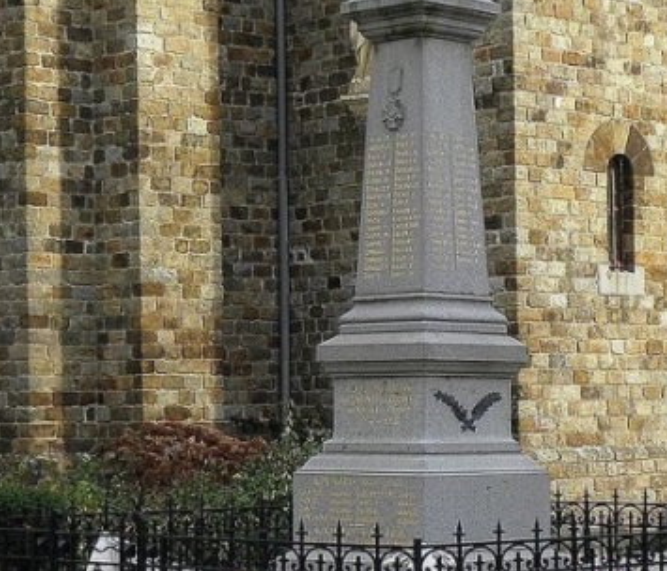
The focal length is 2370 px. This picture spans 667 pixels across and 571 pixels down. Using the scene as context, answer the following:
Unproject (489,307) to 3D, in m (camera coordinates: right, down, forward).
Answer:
(0.96, 0.13, 14.51)

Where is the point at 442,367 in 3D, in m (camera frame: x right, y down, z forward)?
(0.64, 0.48, 13.89)

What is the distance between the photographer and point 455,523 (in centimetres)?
1365

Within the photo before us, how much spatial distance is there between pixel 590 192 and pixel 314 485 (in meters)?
8.41

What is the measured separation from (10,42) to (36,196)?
4.84ft

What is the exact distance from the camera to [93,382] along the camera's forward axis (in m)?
22.2

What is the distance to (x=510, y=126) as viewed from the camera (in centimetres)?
2125

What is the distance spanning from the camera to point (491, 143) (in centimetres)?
2144

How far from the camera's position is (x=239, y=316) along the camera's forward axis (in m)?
23.2

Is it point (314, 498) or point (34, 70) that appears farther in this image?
point (34, 70)

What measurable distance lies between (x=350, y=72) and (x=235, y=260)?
2.15m

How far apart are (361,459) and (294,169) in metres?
9.75

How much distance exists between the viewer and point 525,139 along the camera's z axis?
21296mm

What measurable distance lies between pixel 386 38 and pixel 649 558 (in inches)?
142

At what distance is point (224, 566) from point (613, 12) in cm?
1040

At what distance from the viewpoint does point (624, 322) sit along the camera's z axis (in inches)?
874

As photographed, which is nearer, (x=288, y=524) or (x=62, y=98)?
(x=288, y=524)

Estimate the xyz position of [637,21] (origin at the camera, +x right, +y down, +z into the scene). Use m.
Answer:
(2.92, -2.53, 22.54)

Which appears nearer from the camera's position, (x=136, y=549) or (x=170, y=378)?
(x=136, y=549)

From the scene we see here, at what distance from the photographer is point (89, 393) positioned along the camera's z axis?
2225 cm

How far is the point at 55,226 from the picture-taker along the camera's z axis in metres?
22.2

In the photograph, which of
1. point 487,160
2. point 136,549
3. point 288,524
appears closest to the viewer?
point 136,549

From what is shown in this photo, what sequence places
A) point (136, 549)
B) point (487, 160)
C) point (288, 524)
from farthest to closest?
1. point (487, 160)
2. point (288, 524)
3. point (136, 549)
